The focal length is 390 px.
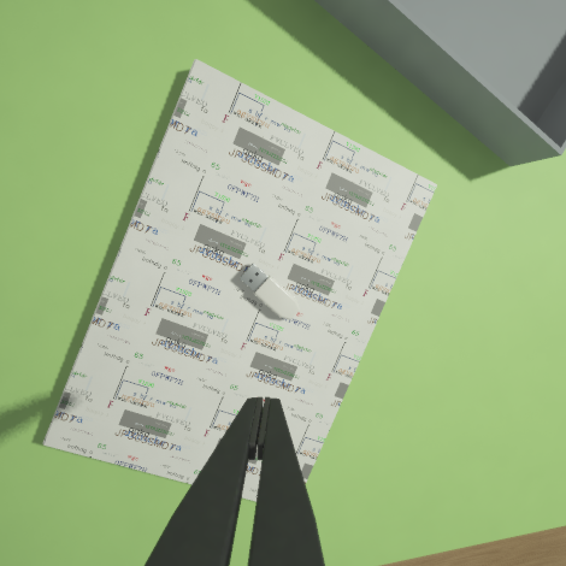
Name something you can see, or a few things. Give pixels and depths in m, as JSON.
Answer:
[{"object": "USB stick", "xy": [270, 293], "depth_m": 0.230}, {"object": "book", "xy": [195, 302], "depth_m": 0.234}]

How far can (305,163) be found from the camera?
0.761ft

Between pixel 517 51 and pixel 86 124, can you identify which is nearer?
pixel 86 124

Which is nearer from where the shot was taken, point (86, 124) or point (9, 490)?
point (86, 124)

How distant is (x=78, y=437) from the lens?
235 mm

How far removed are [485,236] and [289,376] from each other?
16.7 centimetres

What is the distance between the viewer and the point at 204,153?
22.4 centimetres

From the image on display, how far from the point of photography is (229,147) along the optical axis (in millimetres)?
225

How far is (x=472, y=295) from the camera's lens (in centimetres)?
27.4

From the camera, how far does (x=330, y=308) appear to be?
0.807 ft

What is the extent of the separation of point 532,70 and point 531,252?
0.401ft

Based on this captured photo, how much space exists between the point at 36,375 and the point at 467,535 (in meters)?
0.33

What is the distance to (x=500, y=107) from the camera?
219 mm

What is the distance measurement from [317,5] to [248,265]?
6.31 inches

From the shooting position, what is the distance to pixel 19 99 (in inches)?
8.66

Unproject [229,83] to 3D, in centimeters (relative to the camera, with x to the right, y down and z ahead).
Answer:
(-2.9, -11.1, 22.1)

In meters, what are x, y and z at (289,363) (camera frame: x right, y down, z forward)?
(0.004, 0.051, 0.247)
